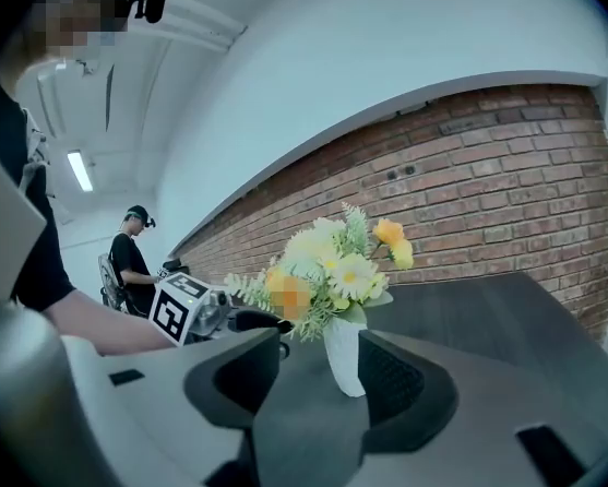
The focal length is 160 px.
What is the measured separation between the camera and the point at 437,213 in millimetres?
493

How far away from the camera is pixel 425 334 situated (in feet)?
1.003

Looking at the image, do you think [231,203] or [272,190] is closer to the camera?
[272,190]

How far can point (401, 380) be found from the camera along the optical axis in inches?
2.25

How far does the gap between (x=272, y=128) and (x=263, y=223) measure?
57.2cm

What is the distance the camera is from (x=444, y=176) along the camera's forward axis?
45.1 cm

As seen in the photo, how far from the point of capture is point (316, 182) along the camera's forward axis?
0.785 m

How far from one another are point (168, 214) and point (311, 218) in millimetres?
2743

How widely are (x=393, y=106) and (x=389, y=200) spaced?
0.354 meters

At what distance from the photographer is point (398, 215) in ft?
1.915

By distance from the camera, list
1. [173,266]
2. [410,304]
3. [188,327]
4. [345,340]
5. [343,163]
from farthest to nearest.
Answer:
[173,266]
[343,163]
[410,304]
[345,340]
[188,327]

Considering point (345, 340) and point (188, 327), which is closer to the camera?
point (188, 327)

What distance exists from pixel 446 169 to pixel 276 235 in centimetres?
91.9

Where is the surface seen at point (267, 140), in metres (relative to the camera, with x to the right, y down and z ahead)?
(-0.185, -0.517, 0.749)

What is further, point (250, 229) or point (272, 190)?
point (250, 229)

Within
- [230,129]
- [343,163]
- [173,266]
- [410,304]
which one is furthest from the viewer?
[173,266]

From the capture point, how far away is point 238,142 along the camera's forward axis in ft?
2.930

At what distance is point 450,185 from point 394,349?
26.14 inches

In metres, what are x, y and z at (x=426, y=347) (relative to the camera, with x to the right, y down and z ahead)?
(0.062, 0.053, 0.062)

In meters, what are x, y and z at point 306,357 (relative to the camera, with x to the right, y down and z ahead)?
(0.002, 0.296, 0.372)

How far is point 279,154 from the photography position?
719 millimetres

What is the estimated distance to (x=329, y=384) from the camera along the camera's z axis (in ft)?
0.881

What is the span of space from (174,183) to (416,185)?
2647 millimetres
